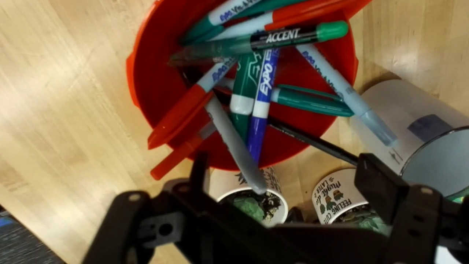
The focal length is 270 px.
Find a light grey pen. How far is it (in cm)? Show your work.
Location: (232, 138)
Opposite edges: (210, 100), (263, 193)
Span in the image = √((263 − 210)² + (193 − 100)²) = 107 px
Real span ≈ 7.6 cm
Distance from the camera = focal length × real span / span in the image = 270 × 7.6 / 107 = 19.2 cm
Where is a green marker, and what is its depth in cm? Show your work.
Location: (311, 34)
Opposite edges: (256, 33), (259, 51)
Span in the image = √((259 − 256)² + (51 − 33)²) = 18 px
Real span ≈ 1.1 cm
Distance from the camera = focal length × real span / span in the image = 270 × 1.1 / 18 = 16.5 cm
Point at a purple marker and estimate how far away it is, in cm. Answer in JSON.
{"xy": [258, 127], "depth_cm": 19.4}
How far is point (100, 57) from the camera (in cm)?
23.8
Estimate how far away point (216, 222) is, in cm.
8.6
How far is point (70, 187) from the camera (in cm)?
31.6
